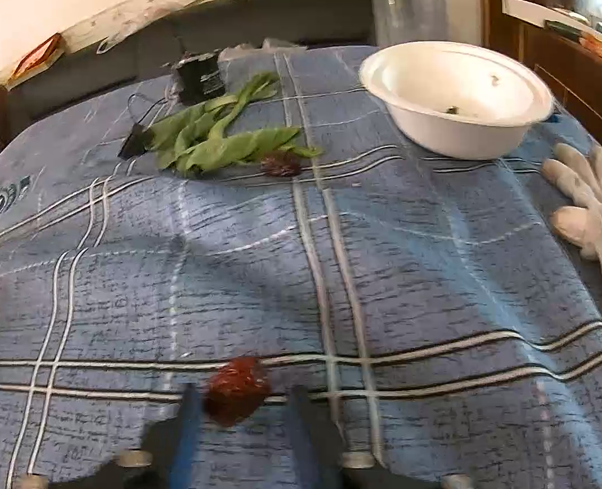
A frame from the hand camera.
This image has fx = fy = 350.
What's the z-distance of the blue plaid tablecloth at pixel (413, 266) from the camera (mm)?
Roughly 140 mm from the viewpoint.

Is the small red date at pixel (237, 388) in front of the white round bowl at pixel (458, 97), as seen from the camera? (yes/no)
Yes.

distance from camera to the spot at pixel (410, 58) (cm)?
It's 25.9 cm away.

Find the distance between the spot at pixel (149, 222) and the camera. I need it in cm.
The depth is 20.0 cm.

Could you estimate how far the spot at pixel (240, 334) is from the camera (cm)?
The camera is 13.9 cm from the spot at pixel (240, 334).

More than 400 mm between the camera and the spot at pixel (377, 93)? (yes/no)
No.

